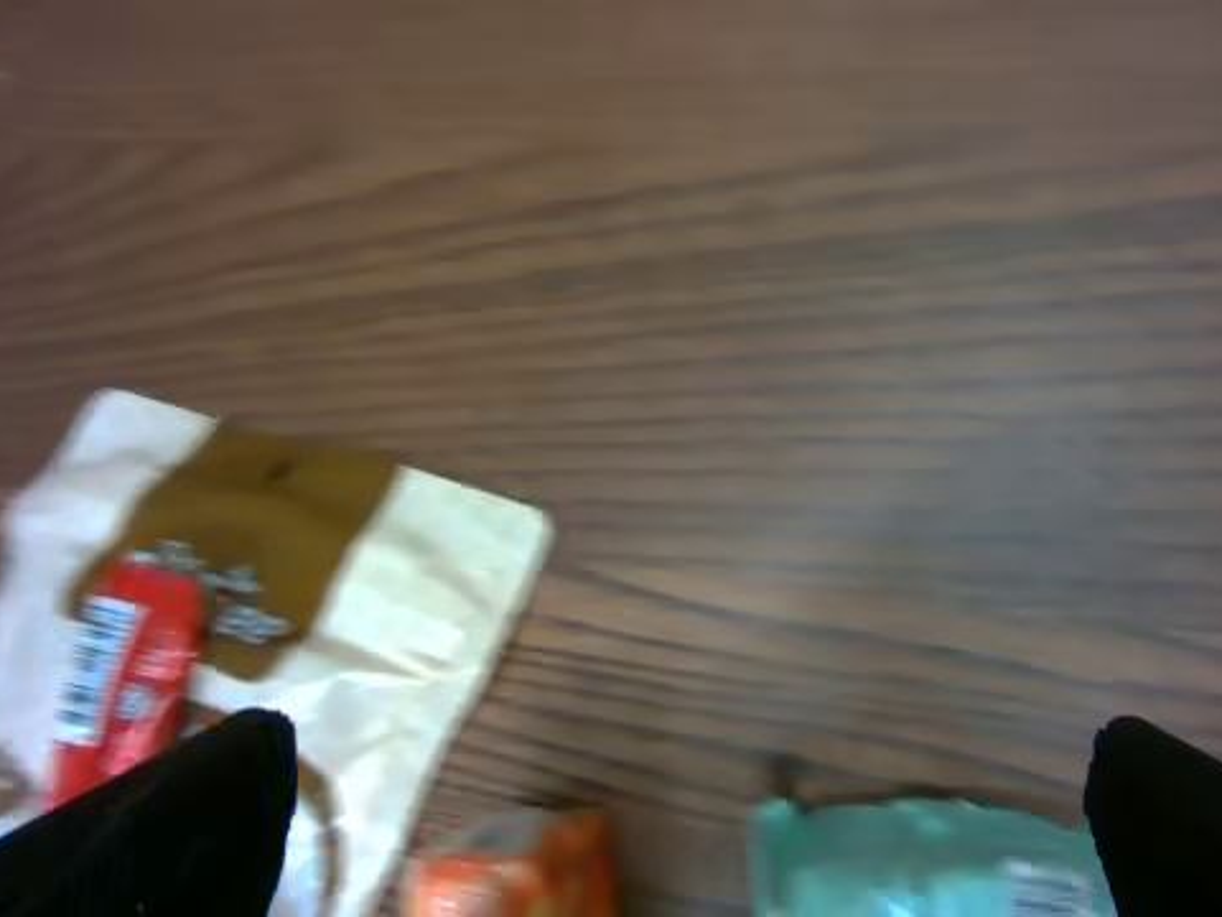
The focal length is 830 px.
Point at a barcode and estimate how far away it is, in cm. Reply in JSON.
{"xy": [108, 622], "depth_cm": 19.6}
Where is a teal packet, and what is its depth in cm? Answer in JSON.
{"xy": [899, 857], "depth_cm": 16.7}
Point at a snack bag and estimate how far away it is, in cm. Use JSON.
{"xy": [367, 561], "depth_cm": 20.7}
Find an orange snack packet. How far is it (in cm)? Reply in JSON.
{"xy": [528, 867], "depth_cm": 15.2}
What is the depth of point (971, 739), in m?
0.183
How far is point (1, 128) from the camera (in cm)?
29.3
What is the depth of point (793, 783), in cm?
18.9
